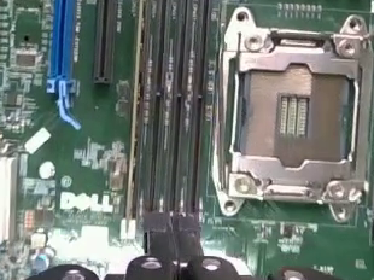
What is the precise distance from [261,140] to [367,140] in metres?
0.053

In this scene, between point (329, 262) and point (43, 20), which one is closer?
point (43, 20)

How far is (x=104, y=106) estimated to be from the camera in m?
0.237

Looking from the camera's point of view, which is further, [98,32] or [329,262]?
[329,262]

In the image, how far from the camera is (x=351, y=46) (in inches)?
9.33

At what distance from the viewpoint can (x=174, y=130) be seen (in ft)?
0.781

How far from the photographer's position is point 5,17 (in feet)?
0.747

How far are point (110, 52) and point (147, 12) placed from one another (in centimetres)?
2.7

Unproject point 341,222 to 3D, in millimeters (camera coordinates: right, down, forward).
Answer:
(77, 41, 253)

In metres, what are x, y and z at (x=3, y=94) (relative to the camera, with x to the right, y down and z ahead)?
(-0.093, -0.023, 0.232)

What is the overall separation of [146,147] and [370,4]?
0.133m

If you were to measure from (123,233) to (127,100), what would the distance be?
0.067m

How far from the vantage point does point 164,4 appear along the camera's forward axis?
23.1cm

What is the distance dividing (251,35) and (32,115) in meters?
0.116

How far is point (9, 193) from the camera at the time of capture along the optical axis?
229mm

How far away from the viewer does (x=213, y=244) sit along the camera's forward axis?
0.813 feet

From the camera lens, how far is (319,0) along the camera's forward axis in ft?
0.780

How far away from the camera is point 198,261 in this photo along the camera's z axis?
0.120m

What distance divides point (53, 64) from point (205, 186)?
0.317 ft

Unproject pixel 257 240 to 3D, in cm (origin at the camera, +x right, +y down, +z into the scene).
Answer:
(3.5, 5.0, 25.1)
